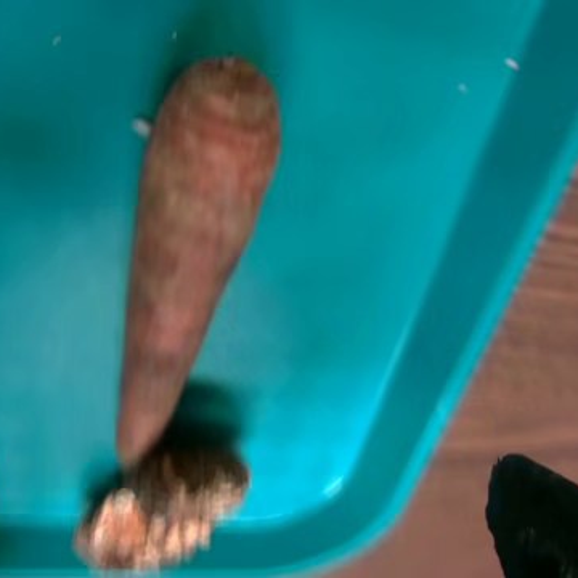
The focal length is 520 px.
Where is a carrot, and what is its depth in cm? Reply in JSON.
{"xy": [214, 145], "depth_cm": 9.5}
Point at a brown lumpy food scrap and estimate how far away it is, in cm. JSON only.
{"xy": [146, 530], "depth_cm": 15.7}
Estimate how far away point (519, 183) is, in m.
0.126
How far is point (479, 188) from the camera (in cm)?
13.4
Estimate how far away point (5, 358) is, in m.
0.148
